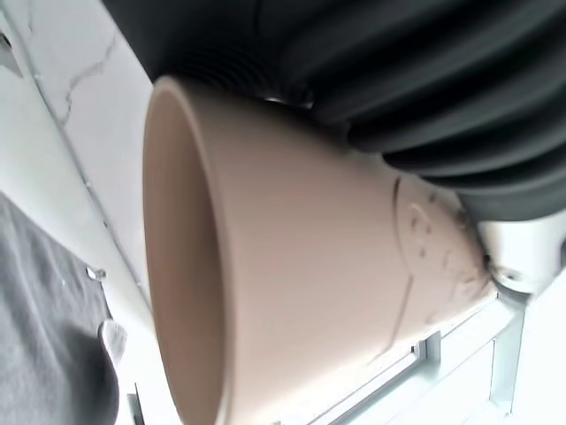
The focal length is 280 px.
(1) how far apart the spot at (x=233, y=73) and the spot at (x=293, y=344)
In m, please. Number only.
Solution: 0.067
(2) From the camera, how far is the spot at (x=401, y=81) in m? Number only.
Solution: 0.055
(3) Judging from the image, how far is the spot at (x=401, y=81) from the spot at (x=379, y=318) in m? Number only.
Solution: 0.061
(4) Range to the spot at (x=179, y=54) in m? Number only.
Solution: 0.067
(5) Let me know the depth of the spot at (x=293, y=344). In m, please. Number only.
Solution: 0.065
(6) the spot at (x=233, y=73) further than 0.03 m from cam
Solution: Yes
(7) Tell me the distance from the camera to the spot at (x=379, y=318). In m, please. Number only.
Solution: 0.080
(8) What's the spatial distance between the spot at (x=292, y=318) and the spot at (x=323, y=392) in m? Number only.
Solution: 0.031
